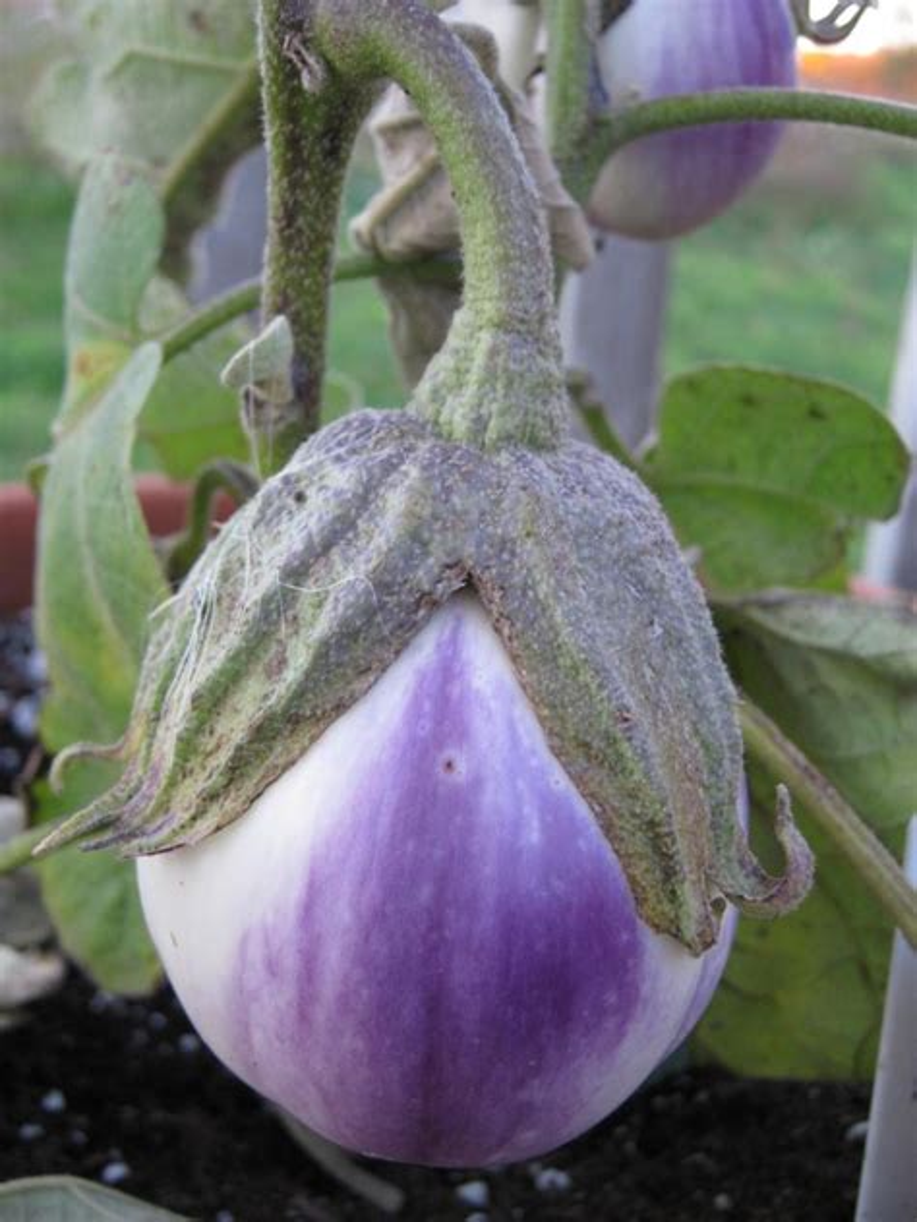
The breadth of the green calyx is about 72 mm.
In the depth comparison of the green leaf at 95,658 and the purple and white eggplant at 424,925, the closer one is the purple and white eggplant.
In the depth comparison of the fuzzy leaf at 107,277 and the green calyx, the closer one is the green calyx.
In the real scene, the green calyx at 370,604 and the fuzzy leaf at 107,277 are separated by 165 mm, point to point.
